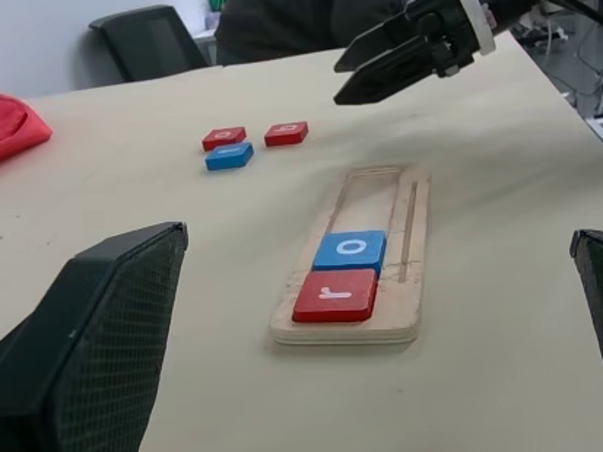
The estimated depth of the spot at pixel 13,156 from the camera is 56.9 cm.
Out of the spot at pixel 158,229 and the spot at pixel 399,168, the one further from the camera is the spot at pixel 399,168.
Between the spot at pixel 208,153 and the spot at pixel 145,425, the one closer to the camera is the spot at pixel 145,425.
